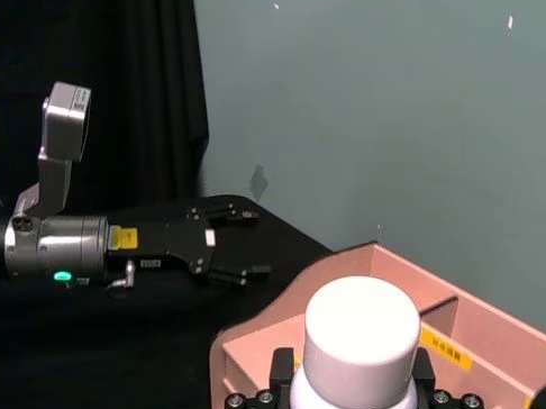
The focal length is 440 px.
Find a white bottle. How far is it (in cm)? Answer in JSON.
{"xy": [353, 396], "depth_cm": 12.2}
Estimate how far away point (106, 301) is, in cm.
55.3
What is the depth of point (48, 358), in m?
0.454
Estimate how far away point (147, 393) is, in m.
0.422
